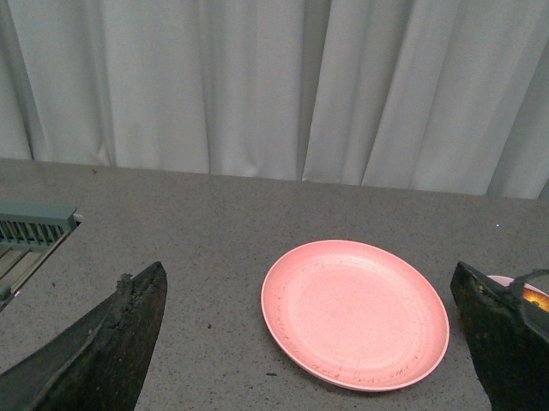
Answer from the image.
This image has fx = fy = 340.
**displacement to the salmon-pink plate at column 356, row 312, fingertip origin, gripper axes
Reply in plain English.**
The fingertips need to go 9.5 cm right, 26.4 cm down and 23.2 cm forward.

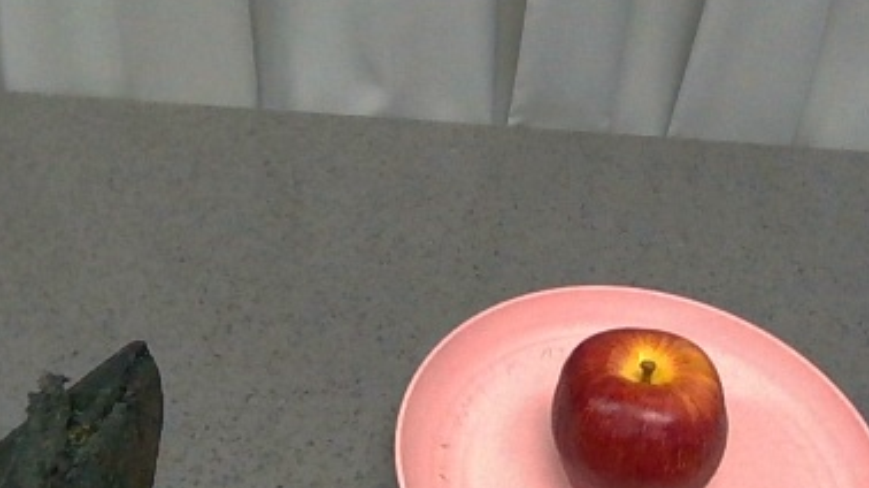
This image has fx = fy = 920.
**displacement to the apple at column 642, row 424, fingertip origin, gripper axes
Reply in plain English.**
The fingertips need to go 7.0 cm right, 20.1 cm down and 20.3 cm forward.

